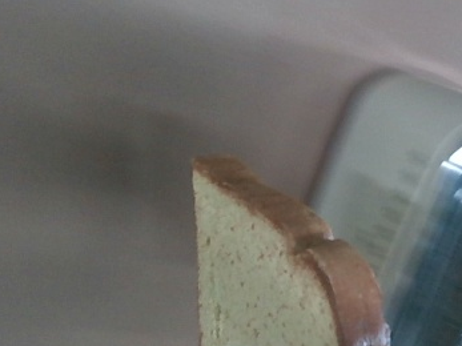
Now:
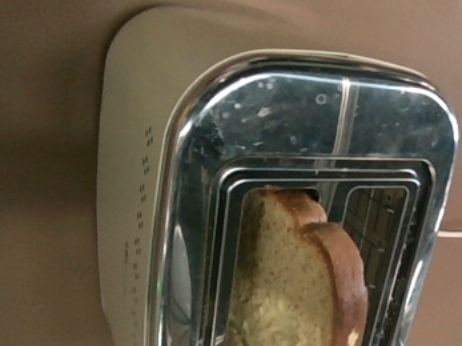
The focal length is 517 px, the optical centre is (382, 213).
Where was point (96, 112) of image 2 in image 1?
[330, 139]
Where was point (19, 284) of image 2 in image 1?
hidden
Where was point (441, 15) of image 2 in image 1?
out of view
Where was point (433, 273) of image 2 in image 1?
out of view
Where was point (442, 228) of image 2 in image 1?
out of view
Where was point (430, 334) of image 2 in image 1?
out of view
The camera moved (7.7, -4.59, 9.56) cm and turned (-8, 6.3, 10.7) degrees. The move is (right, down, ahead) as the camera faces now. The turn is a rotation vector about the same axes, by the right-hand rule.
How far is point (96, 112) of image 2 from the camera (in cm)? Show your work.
In image 1: (330, 139)
Lens distortion: small
Without the rotation = (330, 139) rotated by (8, -6.3, -10.7) degrees = (249, 79)
Parallax in x = 249 − 96 = 153 px
Pixels from centre = 249 − 382 = -133 px
Depth = (focal length × move right − pixels from centre × move ahead) / parallax = (517 × 7.7 − (-133) × 9.56) / 153 = (3980.9 − (-1271.48)) / 153 = 5252.38 / 153 = 34.3 cm
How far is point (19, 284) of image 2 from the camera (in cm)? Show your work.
In image 1: hidden, so can't triangulate
Estimated depth ≈ 35.8 cm
